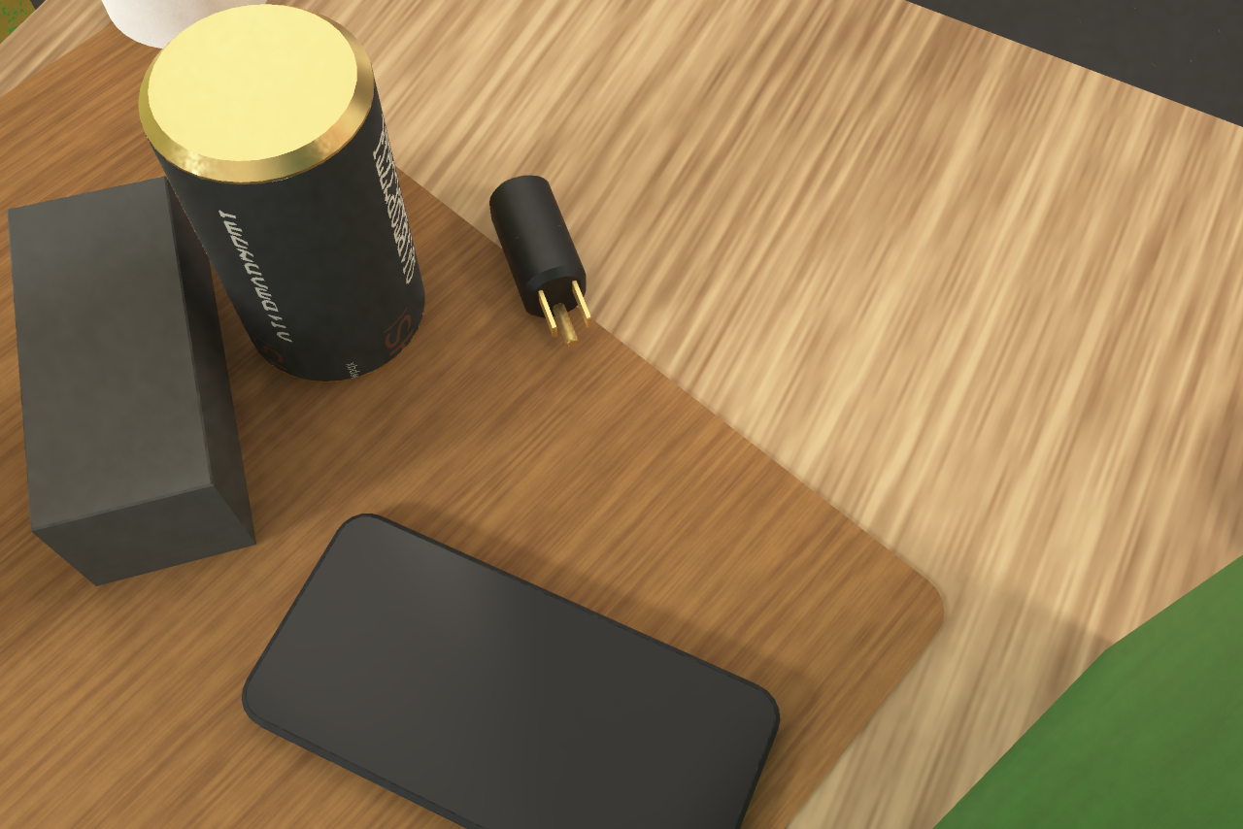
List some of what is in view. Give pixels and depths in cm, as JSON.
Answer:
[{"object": "block", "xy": [124, 384], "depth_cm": 36.2}, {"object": "phone", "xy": [502, 696], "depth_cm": 36.4}]

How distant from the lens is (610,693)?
36.5 centimetres

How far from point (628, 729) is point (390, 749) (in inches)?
2.88

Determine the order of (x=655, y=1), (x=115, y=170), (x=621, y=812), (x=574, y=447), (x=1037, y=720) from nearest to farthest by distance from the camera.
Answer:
(x=621, y=812) → (x=1037, y=720) → (x=574, y=447) → (x=115, y=170) → (x=655, y=1)

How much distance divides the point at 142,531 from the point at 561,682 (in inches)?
5.46

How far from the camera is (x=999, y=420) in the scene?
422mm

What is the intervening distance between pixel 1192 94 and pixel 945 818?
1545 millimetres

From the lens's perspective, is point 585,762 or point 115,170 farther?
point 115,170

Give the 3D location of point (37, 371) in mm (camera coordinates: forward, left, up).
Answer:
(364, 183, 14)

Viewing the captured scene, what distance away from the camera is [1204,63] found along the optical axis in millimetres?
1638

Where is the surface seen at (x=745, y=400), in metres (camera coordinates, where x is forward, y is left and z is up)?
(0.424, -0.045, 0.005)

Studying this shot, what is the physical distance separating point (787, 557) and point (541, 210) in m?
0.152

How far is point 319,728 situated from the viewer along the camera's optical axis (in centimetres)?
35.8

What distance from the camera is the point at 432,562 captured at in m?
0.383

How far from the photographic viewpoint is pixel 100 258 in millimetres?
383

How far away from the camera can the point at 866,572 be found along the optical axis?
0.394 metres

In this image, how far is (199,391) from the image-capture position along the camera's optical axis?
363 mm

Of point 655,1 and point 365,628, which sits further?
point 655,1
